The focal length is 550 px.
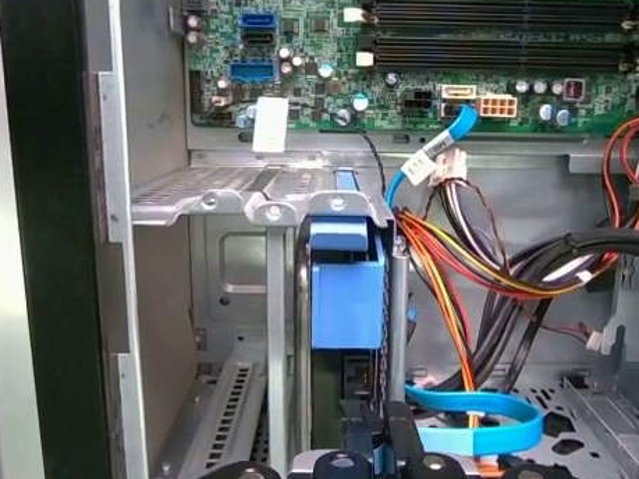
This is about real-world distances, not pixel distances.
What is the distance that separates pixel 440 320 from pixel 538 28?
170mm

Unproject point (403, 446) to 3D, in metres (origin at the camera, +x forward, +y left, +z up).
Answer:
(0.127, -0.019, -0.047)

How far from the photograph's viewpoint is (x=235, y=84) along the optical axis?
28.2 cm

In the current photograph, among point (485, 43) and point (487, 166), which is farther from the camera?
point (487, 166)

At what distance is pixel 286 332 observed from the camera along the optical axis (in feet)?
0.562

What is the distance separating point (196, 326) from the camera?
0.330 m

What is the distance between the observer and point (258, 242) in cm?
31.9

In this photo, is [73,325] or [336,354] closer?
[73,325]

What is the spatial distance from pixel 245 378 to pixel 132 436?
0.143 meters

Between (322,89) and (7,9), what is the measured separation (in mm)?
173

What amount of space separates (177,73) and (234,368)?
164mm

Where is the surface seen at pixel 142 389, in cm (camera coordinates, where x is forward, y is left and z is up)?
(16.2, 5.1, -4.3)

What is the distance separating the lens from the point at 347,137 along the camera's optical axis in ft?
0.980

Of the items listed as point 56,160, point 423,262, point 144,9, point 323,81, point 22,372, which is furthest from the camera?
point 22,372

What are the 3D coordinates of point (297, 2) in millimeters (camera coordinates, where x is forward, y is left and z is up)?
(275, 11, 121)

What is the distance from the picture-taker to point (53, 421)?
0.508 feet

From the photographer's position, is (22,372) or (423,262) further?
(22,372)

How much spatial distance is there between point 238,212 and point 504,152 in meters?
0.195

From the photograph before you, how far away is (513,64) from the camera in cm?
27.4

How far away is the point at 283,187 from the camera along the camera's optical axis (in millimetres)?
192

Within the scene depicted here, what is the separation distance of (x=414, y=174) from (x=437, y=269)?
0.151ft

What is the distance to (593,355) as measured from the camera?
333 mm

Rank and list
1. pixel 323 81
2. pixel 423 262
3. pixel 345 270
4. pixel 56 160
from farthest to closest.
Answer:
pixel 323 81
pixel 423 262
pixel 345 270
pixel 56 160
